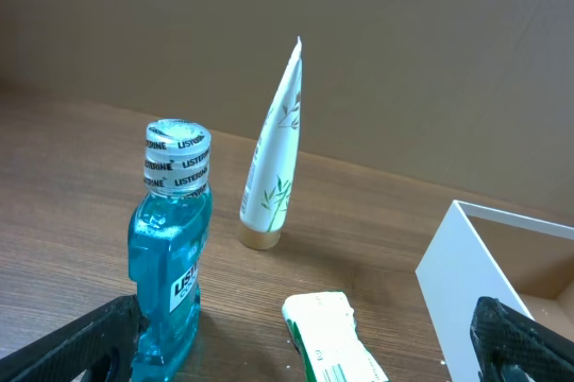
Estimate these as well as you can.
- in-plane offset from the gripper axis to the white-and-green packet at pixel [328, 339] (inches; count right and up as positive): [0.6, -5.5]
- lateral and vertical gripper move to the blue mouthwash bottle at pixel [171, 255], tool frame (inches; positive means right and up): [-2.6, -1.3]
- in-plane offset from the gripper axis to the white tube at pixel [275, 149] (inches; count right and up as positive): [-1.1, -1.2]
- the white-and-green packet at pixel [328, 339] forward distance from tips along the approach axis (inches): 4.4
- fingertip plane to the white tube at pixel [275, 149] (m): 0.229
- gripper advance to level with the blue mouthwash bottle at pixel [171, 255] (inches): 2.7
